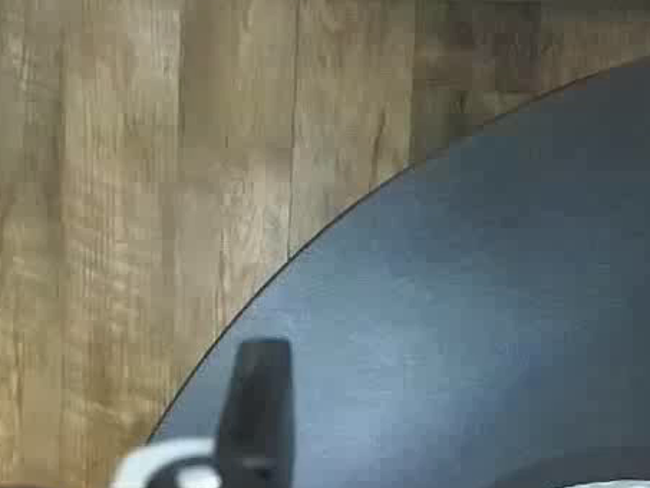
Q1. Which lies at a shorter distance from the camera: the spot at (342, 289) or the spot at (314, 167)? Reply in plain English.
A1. Out of the spot at (342, 289) and the spot at (314, 167), closest to the camera is the spot at (342, 289).

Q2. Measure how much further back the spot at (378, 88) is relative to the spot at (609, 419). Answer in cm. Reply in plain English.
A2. The spot at (378, 88) is more remote from the camera than the spot at (609, 419) by 77.5cm.

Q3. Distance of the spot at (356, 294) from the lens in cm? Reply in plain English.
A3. The estimated depth of the spot at (356, 294) from the camera is 61.3cm.

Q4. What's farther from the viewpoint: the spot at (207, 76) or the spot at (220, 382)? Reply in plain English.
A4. In terms of distance to the camera, between the spot at (207, 76) and the spot at (220, 382) the larger belongs to the spot at (207, 76).

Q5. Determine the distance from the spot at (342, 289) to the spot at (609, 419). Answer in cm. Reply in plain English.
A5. From the spot at (342, 289) to the spot at (609, 419) it is 17.1cm.

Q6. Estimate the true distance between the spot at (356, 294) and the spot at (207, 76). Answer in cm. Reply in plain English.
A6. The distance from the spot at (356, 294) to the spot at (207, 76) is 83.5cm.

